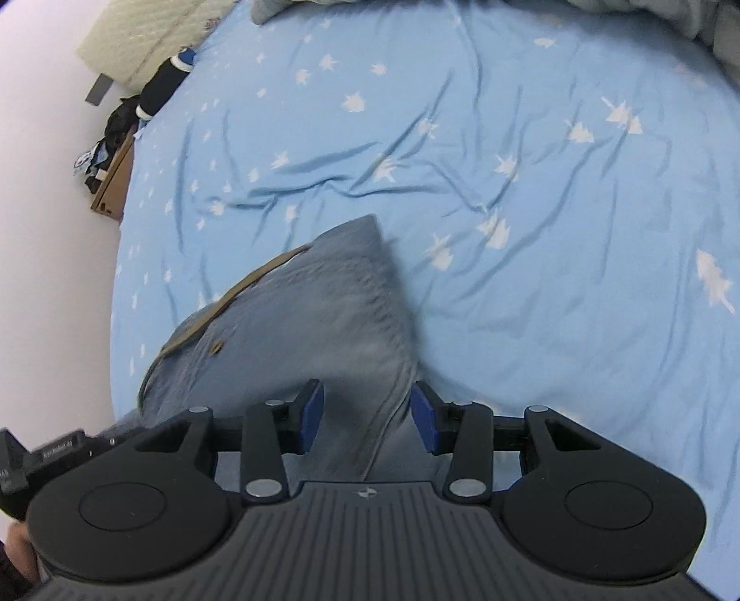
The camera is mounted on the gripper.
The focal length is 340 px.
- How far is the spot at [504, 73] located from the spot at [158, 348] in inches?
- 22.0 inches
- The spot at [394, 96] vs the spot at [366, 10]: is the first one farther from the camera? Return a boolean.
- false
- I want to know how far the spot at [91, 255] is from the camera. Give it in inches.
- 40.3 inches
- the spot at [158, 348] or the spot at [168, 124] nearer to camera
- the spot at [158, 348]
